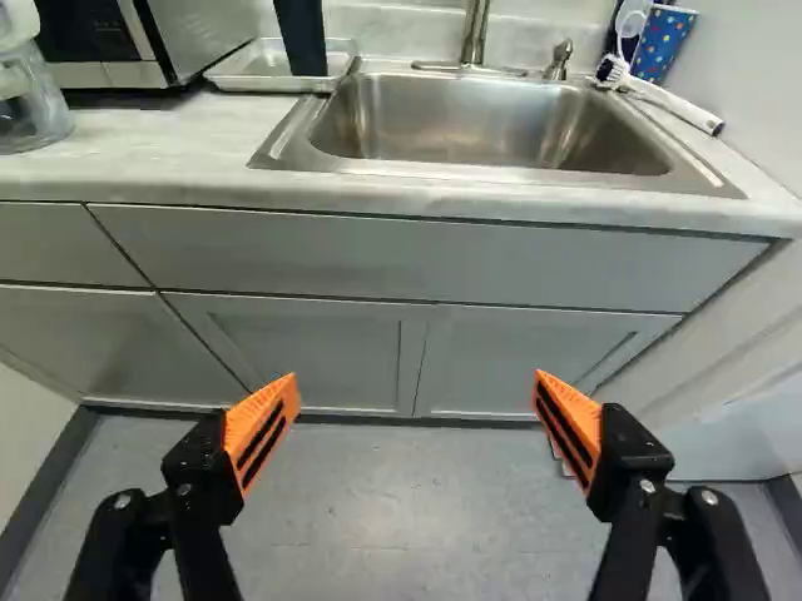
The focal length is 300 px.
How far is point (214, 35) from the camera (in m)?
0.523
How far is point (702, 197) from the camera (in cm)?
36.2
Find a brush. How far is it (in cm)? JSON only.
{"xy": [671, 103], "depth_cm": 55.0}
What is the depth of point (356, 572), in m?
0.772
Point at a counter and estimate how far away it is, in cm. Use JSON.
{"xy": [414, 190], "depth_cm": 35.0}
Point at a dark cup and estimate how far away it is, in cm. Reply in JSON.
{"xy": [301, 35], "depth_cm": 51.7}
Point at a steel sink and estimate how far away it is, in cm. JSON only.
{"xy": [489, 123], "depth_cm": 69.6}
